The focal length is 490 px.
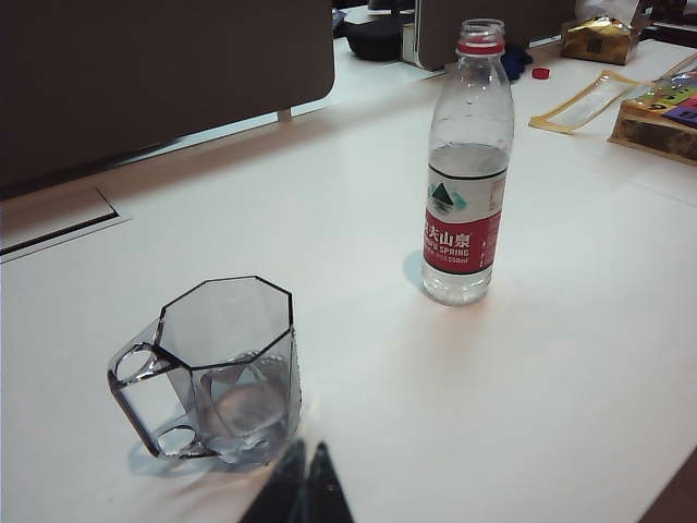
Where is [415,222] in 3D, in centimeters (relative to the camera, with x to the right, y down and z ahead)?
(6.6, -4.5, 56.1)

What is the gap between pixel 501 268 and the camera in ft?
1.601

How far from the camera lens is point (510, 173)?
652 mm

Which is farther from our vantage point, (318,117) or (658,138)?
(318,117)

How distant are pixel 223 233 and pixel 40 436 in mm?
267

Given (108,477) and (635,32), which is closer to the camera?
(108,477)

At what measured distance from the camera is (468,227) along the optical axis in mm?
396

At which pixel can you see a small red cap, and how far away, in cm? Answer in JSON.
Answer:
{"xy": [541, 72], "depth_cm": 98.9}

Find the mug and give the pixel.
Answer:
[218, 364]

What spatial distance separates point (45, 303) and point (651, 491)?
1.667ft

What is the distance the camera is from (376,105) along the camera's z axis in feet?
2.897

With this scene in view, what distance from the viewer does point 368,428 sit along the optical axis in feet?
1.127

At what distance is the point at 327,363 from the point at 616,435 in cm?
21.0

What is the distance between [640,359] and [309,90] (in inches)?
25.09

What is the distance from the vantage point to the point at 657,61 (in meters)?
1.069

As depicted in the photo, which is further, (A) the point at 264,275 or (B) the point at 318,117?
(B) the point at 318,117

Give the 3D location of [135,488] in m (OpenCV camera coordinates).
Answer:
(-0.140, 0.142, 0.313)

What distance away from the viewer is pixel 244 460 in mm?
318

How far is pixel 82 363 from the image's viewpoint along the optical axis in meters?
0.401
